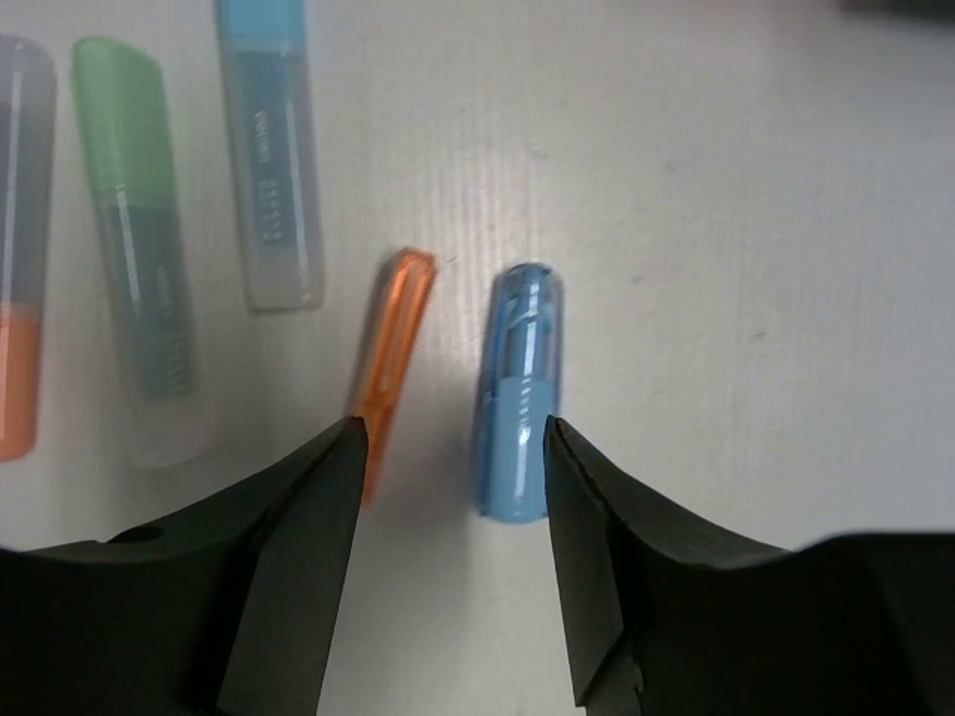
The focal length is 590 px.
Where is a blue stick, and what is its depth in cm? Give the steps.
Pixel: (518, 396)
Edge pixels: (504, 521), (532, 264)
Apparent size = sqrt((532 - 504)**2 + (521 - 264)**2) = 259 px
Physical size ~ 8.4 cm
Distance = focal length * physical size / apparent size = 590 * 8.4 / 259 = 19.1 cm
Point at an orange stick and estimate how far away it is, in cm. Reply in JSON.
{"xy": [388, 364], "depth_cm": 17.2}
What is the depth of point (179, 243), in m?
0.173
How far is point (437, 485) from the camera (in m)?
0.198
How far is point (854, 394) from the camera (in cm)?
22.6
